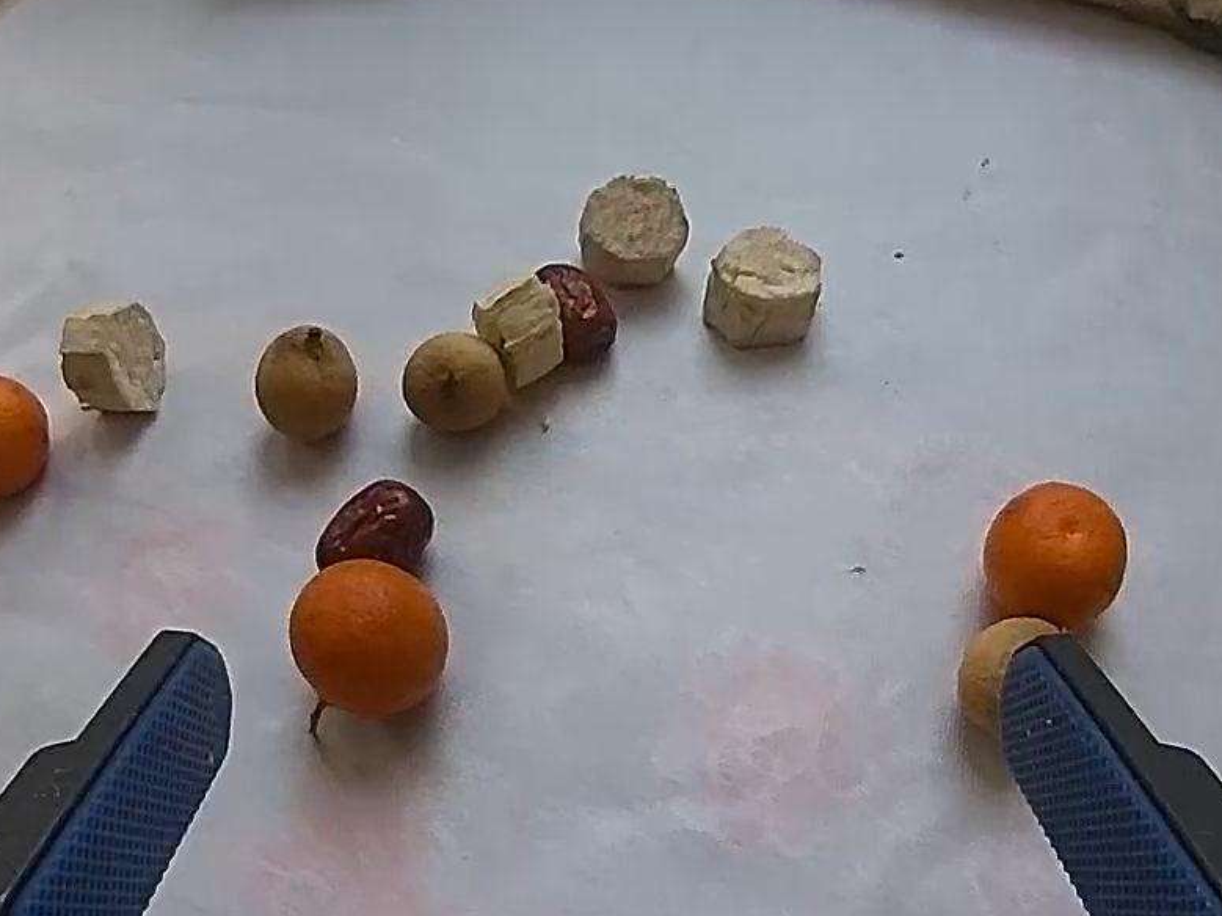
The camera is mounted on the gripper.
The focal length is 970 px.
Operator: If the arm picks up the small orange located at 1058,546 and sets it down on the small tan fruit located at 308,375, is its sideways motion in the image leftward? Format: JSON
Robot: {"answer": "yes"}
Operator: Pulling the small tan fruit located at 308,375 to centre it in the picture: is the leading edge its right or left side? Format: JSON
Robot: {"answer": "right"}
